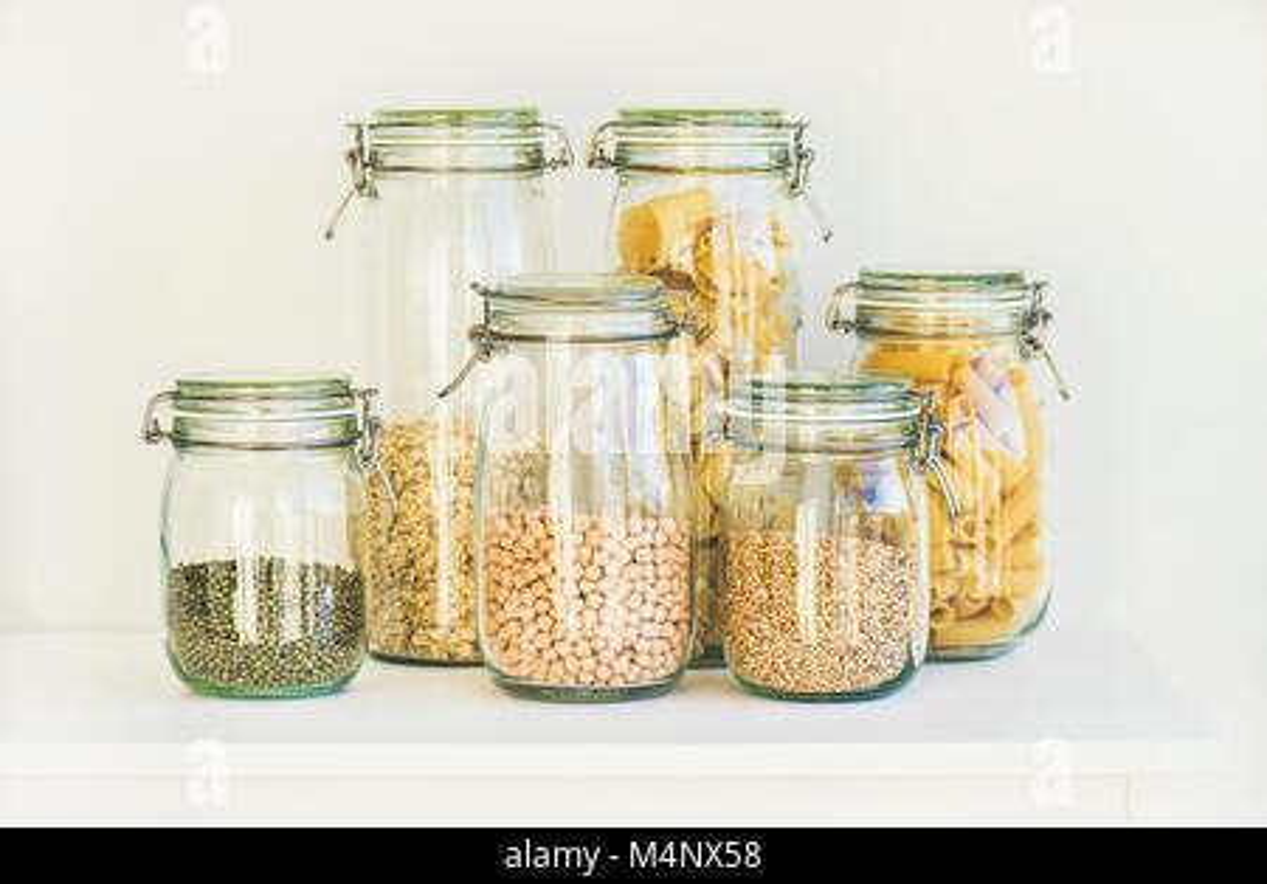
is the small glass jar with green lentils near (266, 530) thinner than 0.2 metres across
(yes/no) yes
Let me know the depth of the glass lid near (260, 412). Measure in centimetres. around 144.1 centimetres
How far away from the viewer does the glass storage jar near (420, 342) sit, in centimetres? around 152.0 centimetres
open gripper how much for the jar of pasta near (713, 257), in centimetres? around 10.5 centimetres
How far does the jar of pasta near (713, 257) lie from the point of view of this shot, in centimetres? around 148.6 centimetres
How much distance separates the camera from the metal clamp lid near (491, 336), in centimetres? around 144.3 centimetres
